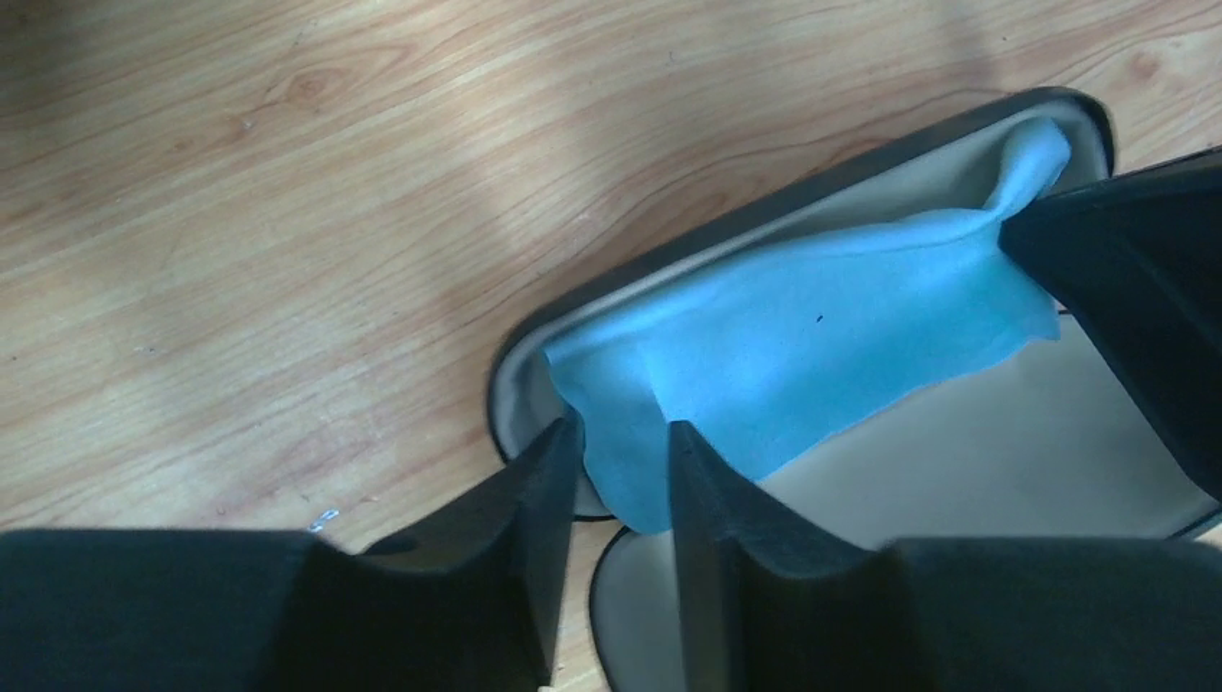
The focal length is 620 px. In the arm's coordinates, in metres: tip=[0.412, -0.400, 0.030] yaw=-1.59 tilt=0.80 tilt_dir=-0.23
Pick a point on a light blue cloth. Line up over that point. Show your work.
Light blue cloth: at (833, 320)
Where the gripper would land: (614, 425)
Offset right in the image ~ 0.056 m
Offset up in the image ~ 0.027 m
Image right, in the arm's axes = (cos(yaw), sin(yaw)) = (cos(-1.59), sin(-1.59)) = (-0.019, -1.000)
Image up, in the arm's axes = (-sin(yaw), cos(yaw)) = (1.000, -0.019)
Move = offset right * image right + offset up * image up = 0.056 * (-0.019, -1.000) + 0.027 * (1.000, -0.019) = (0.026, -0.057) m
Goal = tip + move = (0.412, -0.400) + (0.026, -0.057) = (0.438, -0.457) m
Distance to move = sqrt(0.026**2 + (-0.057)**2) = 0.063 m
Lined up before the move (within 0.02 m)? 0.063 >= 0.02, so no
